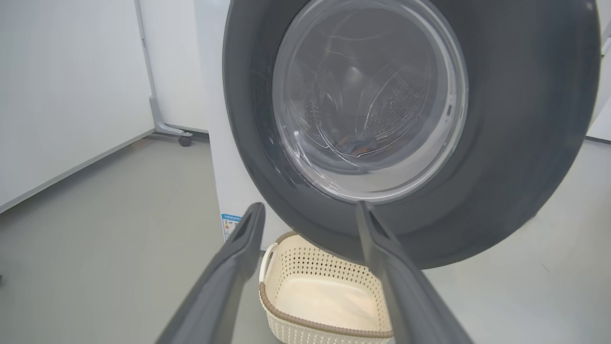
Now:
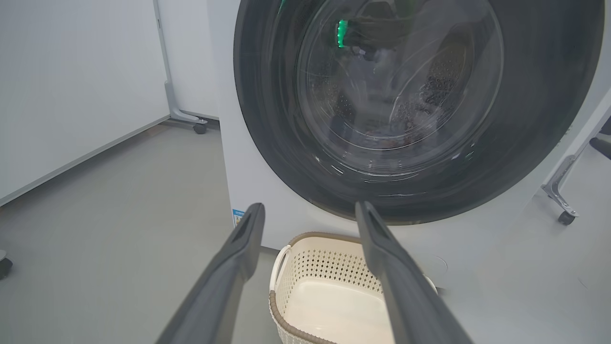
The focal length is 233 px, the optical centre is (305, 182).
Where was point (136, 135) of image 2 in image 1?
[121, 149]
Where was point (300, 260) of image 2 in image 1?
[287, 257]
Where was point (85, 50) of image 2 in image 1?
[71, 67]
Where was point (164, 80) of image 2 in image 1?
[149, 95]
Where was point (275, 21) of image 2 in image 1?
[257, 43]
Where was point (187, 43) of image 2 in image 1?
[172, 60]
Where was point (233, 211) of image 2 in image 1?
[222, 216]
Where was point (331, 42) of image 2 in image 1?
[306, 59]
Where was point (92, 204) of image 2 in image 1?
[81, 216]
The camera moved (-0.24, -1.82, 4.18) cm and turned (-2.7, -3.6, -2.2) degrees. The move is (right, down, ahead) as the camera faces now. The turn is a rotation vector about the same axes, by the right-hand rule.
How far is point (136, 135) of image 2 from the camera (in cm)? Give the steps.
Same point in image 1: (121, 149)
Lens distortion: small
Without the rotation = (121, 149) rotated by (2.7, 3.6, 2.2) degrees = (144, 133)
Shift in x = 144 - 136 = 8 px, too small to triangulate
Depth ~ 86.2 cm
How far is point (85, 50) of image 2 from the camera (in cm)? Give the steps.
Same point in image 1: (71, 67)
Lens distortion: too large to triangulate
Depth ~ 63.7 cm
